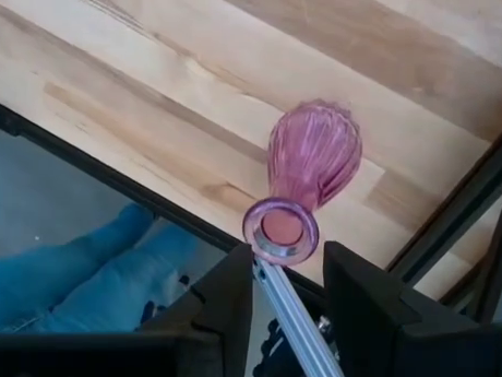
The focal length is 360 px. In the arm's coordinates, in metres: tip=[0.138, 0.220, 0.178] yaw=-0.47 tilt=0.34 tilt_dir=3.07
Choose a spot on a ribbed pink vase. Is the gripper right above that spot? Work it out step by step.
Ribbed pink vase: at (314, 152)
Where the gripper would land: (343, 122)
Error right in the image: about -0.013 m
Error up in the image: about -0.014 m
Image right, in the arm's axes = (cos(yaw), sin(yaw)) = (cos(-0.47), sin(-0.47)) = (0.892, -0.453)
Image up, in the arm's axes = (-sin(yaw), cos(yaw)) = (0.453, 0.892)
Move = error right * image right + error up * image up = -0.013 * (0.892, -0.453) + (-0.014) * (0.453, 0.892) = (-0.018, -0.007) m
Target = tip + move = (0.138, 0.220) + (-0.018, -0.007) = (0.120, 0.213) m
Distance to move = sqrt((-0.018)^2 + (-0.007)^2) = 0.019 m
Lined up (within 0.02 m)? 0.019 < 0.02, so yes
